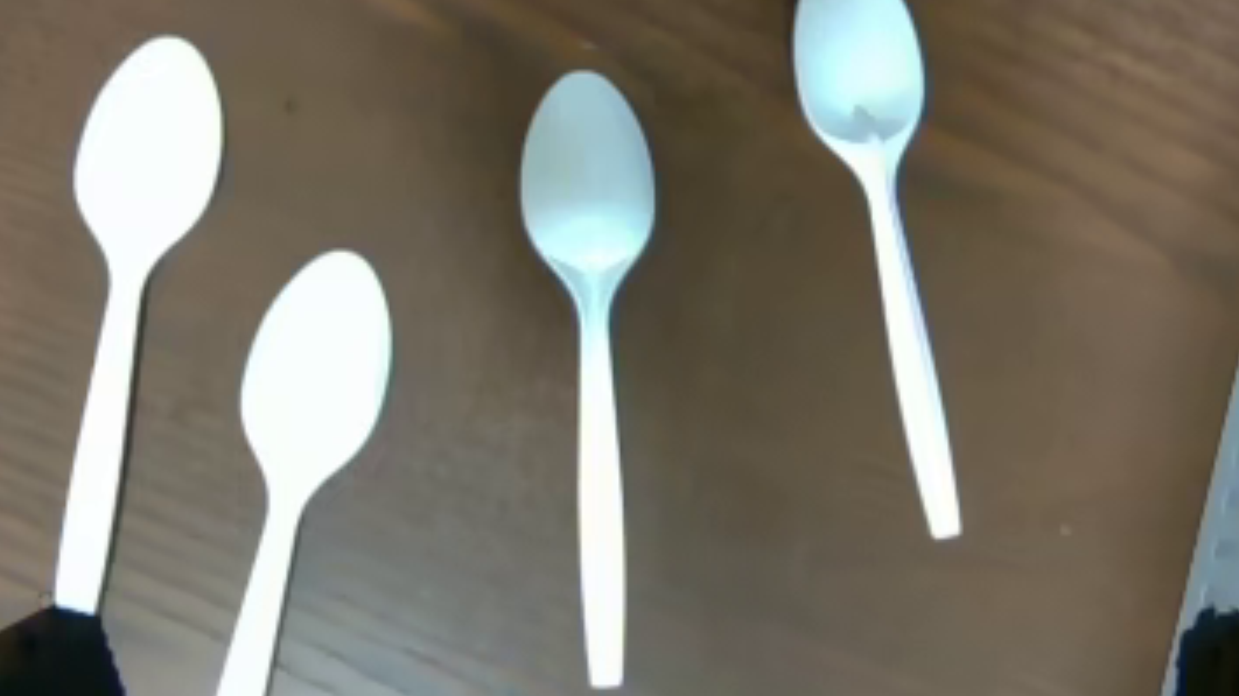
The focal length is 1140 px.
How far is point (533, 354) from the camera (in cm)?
31.4
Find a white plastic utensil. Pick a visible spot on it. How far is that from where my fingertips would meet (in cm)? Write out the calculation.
Where the fingertips would meet: at (623, 674), depth ≈ 9.5 cm
White plastic utensil: at (582, 176), depth ≈ 31.7 cm
Ahead = object depth − fingertip depth = 31.7 − 9.5 = 22.2 cm
Right of the fingertips ≈ -1.3 cm
Down from the fingertips ≈ -6.0 cm
Distance = √(ahead² + right² + down²) = √(22.2² + (-1.3)² + (-6.0)²) = 23.0 cm
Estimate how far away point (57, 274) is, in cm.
30.5
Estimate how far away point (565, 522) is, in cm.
30.7
